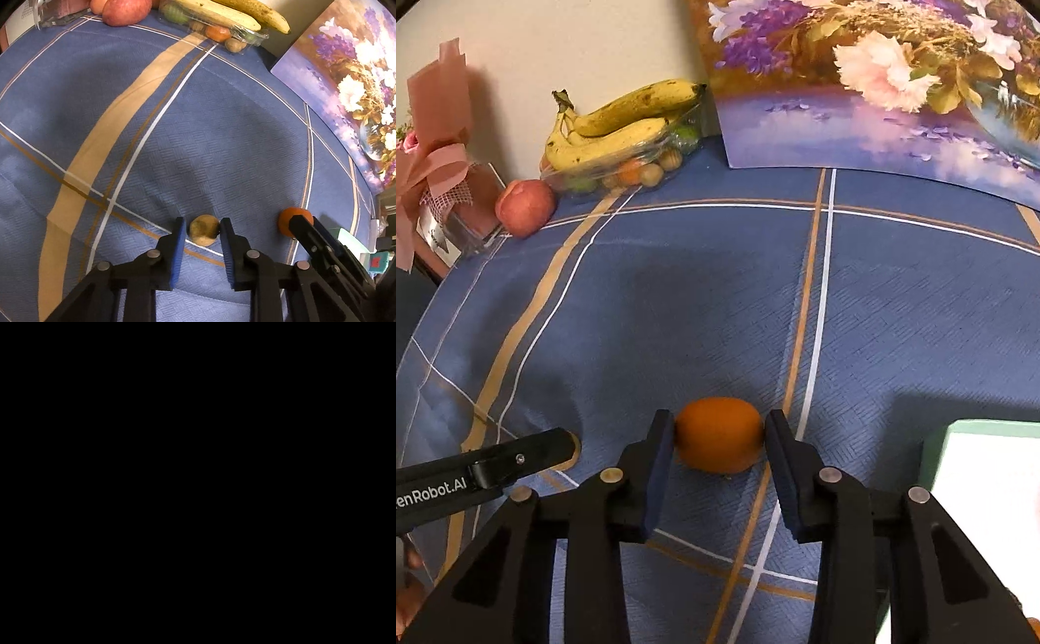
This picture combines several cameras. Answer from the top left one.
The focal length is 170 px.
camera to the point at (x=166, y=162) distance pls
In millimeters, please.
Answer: 133mm
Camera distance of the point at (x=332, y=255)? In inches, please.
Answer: 3.0in
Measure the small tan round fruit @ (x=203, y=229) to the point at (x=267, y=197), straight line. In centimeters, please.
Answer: 8.2cm
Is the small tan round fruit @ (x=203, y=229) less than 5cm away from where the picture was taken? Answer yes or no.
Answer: No
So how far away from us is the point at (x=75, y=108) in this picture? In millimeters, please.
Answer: 118mm
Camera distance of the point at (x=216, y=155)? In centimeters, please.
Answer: 15.1cm
